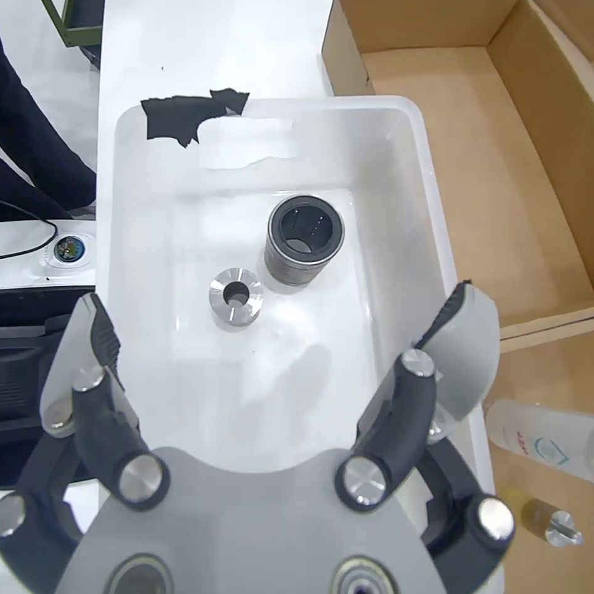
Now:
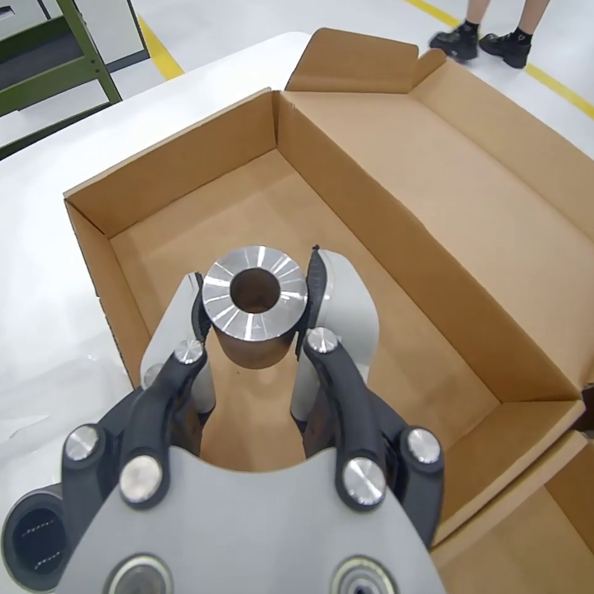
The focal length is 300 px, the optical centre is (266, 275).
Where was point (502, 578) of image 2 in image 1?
[564, 401]
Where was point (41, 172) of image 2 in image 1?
out of view
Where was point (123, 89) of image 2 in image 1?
out of view
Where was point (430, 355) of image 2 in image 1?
[561, 246]
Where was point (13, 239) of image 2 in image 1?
[226, 22]
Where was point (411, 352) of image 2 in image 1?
[549, 238]
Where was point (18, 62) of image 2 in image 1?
out of view
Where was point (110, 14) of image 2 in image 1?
out of view
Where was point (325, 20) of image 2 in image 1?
out of view
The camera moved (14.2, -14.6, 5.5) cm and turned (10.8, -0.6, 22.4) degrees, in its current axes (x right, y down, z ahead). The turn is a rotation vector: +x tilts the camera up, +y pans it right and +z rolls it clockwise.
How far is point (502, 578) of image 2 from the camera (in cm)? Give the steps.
Match in image 1: (564, 401)
Lens distortion: too large to triangulate
Estimated depth ~ 16.2 cm
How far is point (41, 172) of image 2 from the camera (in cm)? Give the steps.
Match in image 1: out of view, so can't triangulate
Estimated depth ~ 35.4 cm
